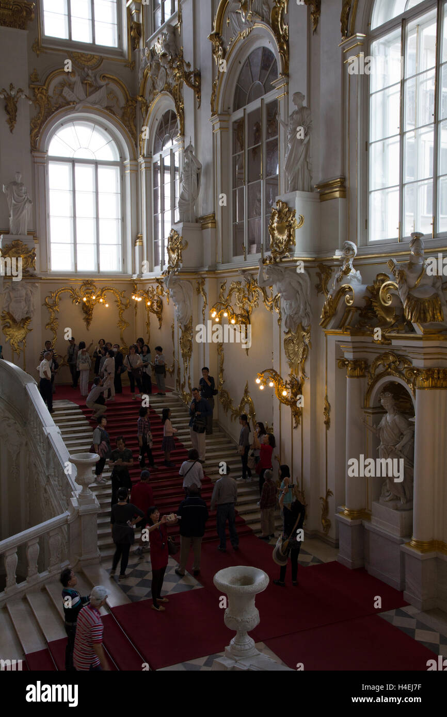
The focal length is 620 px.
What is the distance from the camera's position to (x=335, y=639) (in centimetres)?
770

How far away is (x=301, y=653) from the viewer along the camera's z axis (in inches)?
291

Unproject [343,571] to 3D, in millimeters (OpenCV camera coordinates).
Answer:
(1907, 3383, 9836)

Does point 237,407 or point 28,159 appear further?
point 28,159

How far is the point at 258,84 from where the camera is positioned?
532 inches

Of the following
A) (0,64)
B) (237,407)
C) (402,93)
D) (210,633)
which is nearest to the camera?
(210,633)

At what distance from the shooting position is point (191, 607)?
8.59 metres

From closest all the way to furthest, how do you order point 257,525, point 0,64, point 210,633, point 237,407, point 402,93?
1. point 210,633
2. point 402,93
3. point 257,525
4. point 237,407
5. point 0,64

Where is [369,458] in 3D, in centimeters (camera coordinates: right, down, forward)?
(235, 161, 999)

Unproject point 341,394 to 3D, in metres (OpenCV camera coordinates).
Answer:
(2.04, 0.63, 10.70)

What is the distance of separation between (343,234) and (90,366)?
36.2 feet

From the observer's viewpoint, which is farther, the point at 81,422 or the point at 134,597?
the point at 81,422

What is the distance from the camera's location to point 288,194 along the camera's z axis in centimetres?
1108

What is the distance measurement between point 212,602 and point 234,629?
354cm

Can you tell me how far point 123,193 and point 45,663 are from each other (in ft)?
54.9

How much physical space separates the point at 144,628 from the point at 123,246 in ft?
50.8

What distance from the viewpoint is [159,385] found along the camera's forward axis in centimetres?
1706

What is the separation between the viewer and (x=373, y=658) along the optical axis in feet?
23.9

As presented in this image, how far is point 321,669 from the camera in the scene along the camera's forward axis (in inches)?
277

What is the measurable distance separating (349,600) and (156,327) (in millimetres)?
12300

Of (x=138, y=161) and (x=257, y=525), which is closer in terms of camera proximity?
(x=257, y=525)

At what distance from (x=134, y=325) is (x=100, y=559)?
11946 mm

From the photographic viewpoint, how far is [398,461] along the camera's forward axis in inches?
362
